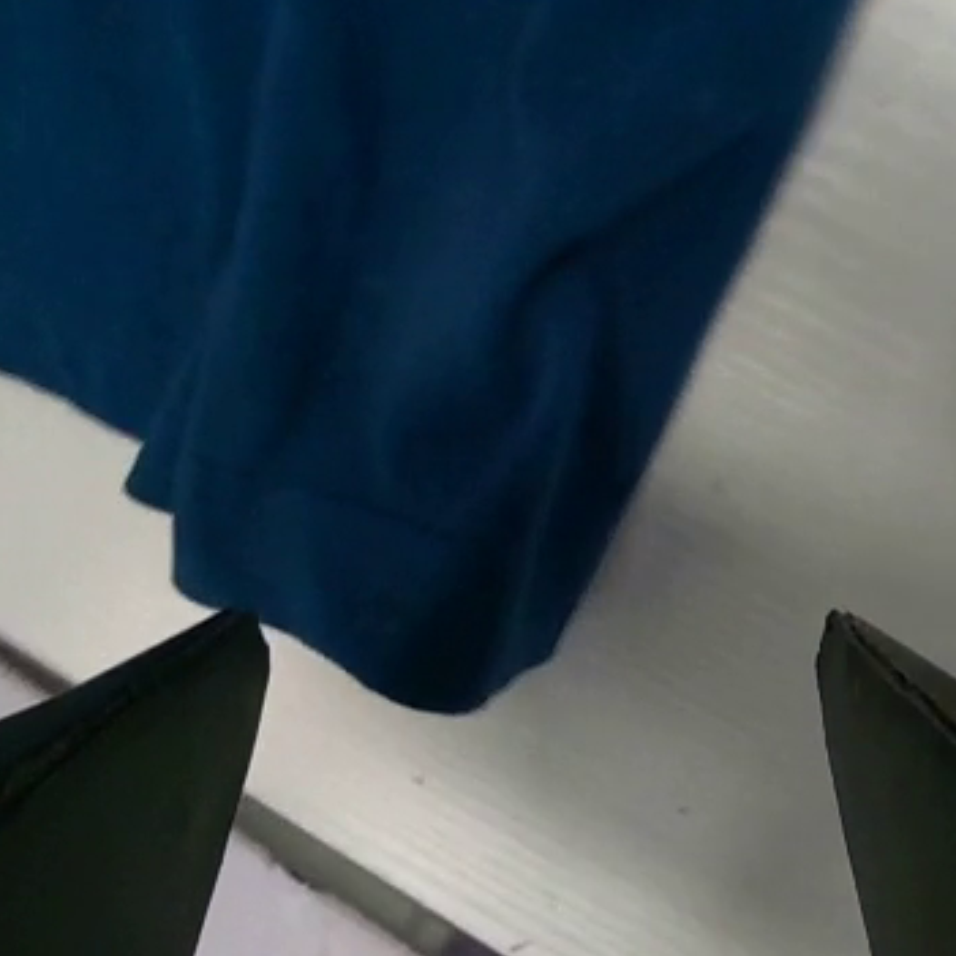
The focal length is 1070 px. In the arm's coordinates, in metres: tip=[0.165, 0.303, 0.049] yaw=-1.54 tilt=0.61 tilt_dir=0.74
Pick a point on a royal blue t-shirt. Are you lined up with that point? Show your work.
Royal blue t-shirt: at (352, 170)
Where the gripper would land, going straight down: (647, 526)
Offset right in the image ≈ -0.049 m
Offset up in the image ≈ 0.057 m
Image right, in the arm's axes = (cos(yaw), sin(yaw)) = (cos(-1.54), sin(-1.54)) = (0.031, -1.000)
Image up, in the arm's axes = (-sin(yaw), cos(yaw)) = (1.000, 0.031)
Move = offset right * image right + offset up * image up = -0.049 * (0.031, -1.000) + 0.057 * (1.000, 0.031) = (0.055, 0.051) m
Goal = tip + move = (0.165, 0.303) + (0.055, 0.051) = (0.220, 0.354) m
Length of the move = sqrt(0.055^2 + 0.051^2) = 0.075 m
Lined up (within 0.02 m)? 0.075 >= 0.02, so no
